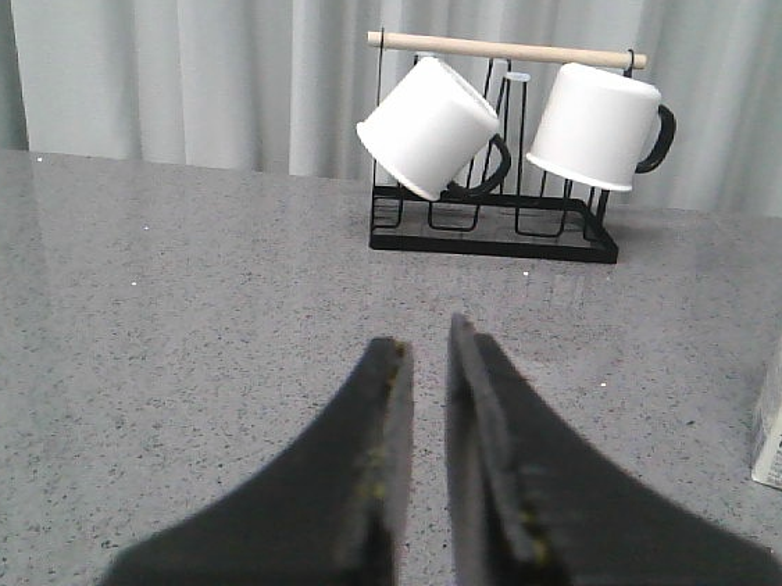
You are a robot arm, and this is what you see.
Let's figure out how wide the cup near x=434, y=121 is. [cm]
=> roughly 12.4 centimeters
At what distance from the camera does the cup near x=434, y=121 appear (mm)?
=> The camera is 536 millimeters from the cup near x=434, y=121.
